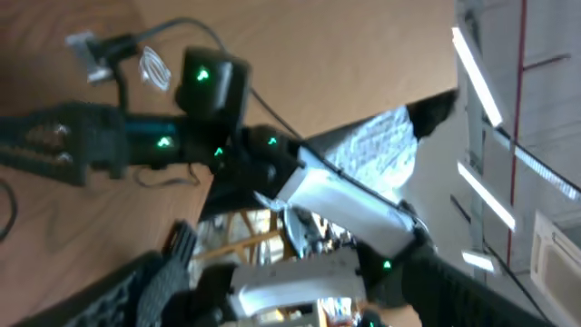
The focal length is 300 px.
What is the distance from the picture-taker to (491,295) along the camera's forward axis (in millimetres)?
64

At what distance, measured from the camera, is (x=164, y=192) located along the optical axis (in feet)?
2.09

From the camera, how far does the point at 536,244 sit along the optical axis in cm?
286.9

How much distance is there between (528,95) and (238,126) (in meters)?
3.72

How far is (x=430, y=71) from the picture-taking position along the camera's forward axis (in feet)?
2.85

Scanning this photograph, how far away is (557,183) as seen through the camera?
2928mm

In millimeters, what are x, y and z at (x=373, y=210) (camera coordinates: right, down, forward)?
(93, 54, 341)

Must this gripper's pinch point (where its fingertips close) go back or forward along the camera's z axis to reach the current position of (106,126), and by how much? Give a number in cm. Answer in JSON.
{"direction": "forward", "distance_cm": 14.5}

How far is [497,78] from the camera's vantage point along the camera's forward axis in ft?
10.04

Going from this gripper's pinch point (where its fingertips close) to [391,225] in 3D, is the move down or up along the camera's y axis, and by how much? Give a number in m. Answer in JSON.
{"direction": "down", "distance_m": 0.039}

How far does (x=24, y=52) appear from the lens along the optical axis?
41.7 centimetres

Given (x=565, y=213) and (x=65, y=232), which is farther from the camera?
(x=565, y=213)

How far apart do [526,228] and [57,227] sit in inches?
177.99

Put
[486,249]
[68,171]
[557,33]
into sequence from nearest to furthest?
[68,171]
[557,33]
[486,249]

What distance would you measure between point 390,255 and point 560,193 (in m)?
4.05

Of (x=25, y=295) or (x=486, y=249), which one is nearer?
(x=25, y=295)

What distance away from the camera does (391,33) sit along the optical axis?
2.650 ft

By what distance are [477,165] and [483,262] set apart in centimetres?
134.8

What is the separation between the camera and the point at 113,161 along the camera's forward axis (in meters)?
0.25

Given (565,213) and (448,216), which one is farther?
(448,216)

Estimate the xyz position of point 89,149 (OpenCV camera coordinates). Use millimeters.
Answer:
(-158, -11, 227)

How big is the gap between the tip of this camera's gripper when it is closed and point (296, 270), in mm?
355

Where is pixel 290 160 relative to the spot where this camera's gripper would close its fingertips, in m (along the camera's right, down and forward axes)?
(-0.002, -0.037, 0.209)

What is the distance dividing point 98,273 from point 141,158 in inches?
10.07

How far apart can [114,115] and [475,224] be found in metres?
4.93

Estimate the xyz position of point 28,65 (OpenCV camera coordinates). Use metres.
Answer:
(-0.379, -0.140, 0.418)

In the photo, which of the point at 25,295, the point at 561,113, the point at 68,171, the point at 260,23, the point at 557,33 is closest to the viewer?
the point at 68,171
